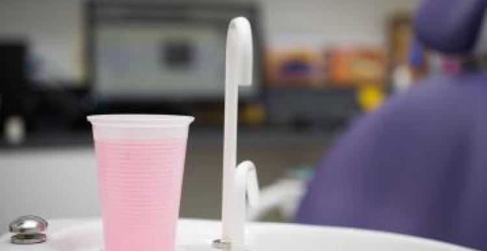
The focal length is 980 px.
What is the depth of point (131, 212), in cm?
65.4
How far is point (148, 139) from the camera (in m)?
0.650
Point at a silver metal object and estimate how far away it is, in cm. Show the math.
Pixel: (28, 229)
Edge pixels: (10, 231), (47, 227)
Size in the image = √((47 − 10)² + (231 − 227)²) = 37 px
Actual size ≈ 2.6 cm
Distance = focal length × actual size / size in the image = 980 × 2.6 / 37 = 68.9 cm
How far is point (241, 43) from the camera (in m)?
0.677
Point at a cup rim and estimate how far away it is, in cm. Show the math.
Pixel: (138, 119)
Edge pixels: (86, 118), (193, 119)
Size in the image = √((193 − 86)² + (119 − 118)²) = 107 px
Actual size ≈ 7.1 cm
Distance = focal length × actual size / size in the image = 980 × 7.1 / 107 = 65.0 cm
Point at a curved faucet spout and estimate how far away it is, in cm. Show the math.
Pixel: (231, 108)
Edge pixels: (223, 241), (241, 17)
Size in the image = √((241 − 223)² + (241 − 17)²) = 225 px
Actual size ≈ 15.7 cm
Distance = focal length × actual size / size in the image = 980 × 15.7 / 225 = 68.4 cm
